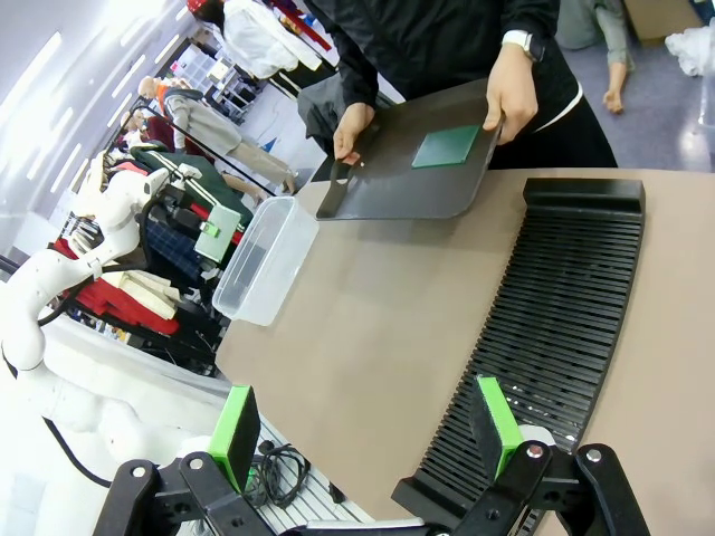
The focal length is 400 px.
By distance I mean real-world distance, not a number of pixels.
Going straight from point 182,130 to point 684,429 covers 346 cm.
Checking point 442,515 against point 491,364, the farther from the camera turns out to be point 491,364.
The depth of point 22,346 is 64 cm.
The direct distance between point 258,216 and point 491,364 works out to 78 cm.
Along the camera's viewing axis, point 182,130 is 294 cm out.
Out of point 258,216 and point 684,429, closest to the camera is point 684,429.
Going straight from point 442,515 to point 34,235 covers 723 cm.
